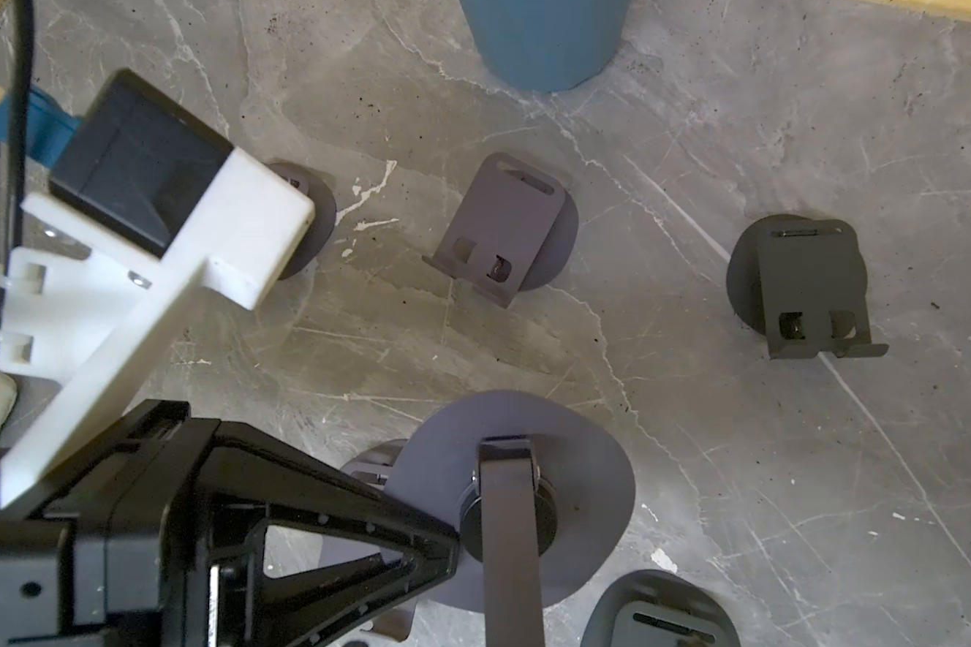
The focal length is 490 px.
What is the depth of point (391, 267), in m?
0.34
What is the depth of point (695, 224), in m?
0.33
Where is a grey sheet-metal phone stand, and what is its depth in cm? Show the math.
Pixel: (798, 275)
Opposite edges: (804, 219), (807, 357)
Size in pixels = √((807 - 804)² + (357 - 219)²) = 138 px
Real size ≈ 8.4 cm
Depth = focal length × real size / size in pixels = 490 × 8.4 / 138 = 29.8 cm
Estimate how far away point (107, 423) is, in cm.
12.2
